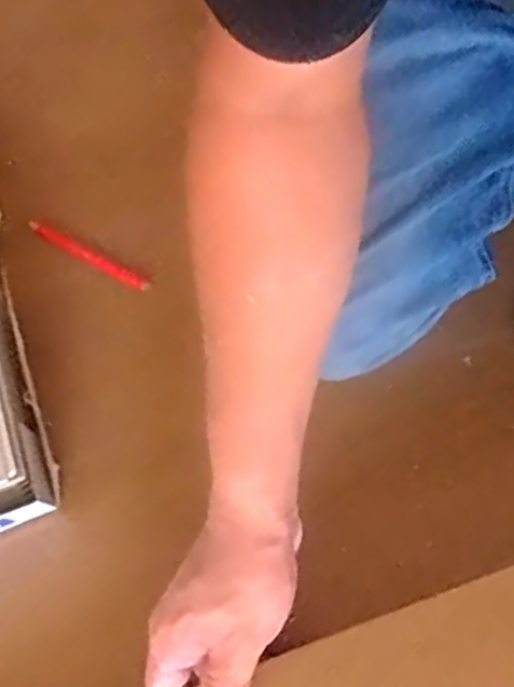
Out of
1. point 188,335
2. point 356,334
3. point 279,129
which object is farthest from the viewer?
point 188,335

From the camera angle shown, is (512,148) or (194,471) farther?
(194,471)

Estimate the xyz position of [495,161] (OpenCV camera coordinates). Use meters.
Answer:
(0.156, -0.120, 0.488)

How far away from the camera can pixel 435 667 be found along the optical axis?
42.4 centimetres

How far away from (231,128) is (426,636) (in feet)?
0.992

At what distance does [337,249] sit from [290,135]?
71mm

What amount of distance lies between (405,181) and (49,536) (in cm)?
34.5

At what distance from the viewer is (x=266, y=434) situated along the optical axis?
42.7 centimetres

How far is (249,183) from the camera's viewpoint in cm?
41.5

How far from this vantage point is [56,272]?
67.4 cm

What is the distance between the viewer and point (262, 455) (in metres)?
0.425

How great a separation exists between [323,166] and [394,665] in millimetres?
282

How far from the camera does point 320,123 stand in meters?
0.421

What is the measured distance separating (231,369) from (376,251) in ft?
0.403

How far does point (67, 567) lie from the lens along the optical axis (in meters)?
0.541

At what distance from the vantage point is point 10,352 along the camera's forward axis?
582mm

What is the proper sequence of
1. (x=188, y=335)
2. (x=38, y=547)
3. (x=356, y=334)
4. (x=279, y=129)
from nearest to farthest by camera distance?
(x=279, y=129) < (x=356, y=334) < (x=38, y=547) < (x=188, y=335)

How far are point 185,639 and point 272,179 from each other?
25.4 centimetres

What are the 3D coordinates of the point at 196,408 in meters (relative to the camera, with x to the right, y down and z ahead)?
(-0.048, 0.051, 0.616)

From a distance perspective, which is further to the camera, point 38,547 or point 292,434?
point 38,547

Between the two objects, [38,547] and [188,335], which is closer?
[38,547]

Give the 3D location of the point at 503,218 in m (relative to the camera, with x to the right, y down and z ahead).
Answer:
(0.169, -0.086, 0.508)

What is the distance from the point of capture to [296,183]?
16.64 inches
